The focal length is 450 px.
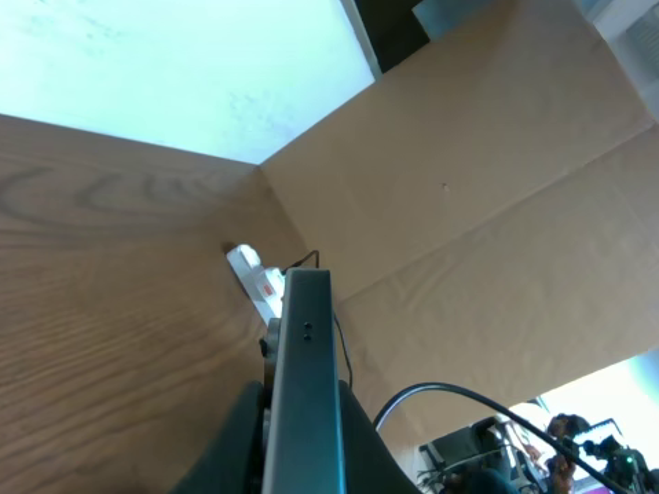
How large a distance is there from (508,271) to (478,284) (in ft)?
0.227

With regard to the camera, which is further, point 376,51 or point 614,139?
point 376,51

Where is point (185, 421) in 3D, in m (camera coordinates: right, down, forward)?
(-0.147, 0.178, 0.444)

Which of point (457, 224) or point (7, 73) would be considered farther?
point (457, 224)

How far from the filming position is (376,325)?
1.111 m

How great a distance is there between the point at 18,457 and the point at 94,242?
0.234 meters

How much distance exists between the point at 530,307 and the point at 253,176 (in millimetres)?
695

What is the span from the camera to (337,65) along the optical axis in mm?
846

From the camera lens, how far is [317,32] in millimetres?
680

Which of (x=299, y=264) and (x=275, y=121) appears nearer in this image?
(x=275, y=121)

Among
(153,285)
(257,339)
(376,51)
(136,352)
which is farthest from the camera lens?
(376,51)

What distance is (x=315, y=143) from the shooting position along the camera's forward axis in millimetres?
1111

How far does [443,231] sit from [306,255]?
1.080ft

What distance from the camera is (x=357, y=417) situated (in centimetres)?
7.6

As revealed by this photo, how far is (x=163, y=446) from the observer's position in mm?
403

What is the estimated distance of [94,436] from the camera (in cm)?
34.6

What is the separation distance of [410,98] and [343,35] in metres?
0.332

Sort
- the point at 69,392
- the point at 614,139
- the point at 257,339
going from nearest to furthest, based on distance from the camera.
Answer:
the point at 69,392 < the point at 257,339 < the point at 614,139

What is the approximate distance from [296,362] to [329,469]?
2.2cm

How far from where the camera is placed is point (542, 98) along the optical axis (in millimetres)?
953

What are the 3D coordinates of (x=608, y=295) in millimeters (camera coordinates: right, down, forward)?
(577, 100, 960)

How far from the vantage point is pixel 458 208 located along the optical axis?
102.6 centimetres

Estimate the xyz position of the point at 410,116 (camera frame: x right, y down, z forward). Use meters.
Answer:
(0.183, -0.298, 1.032)
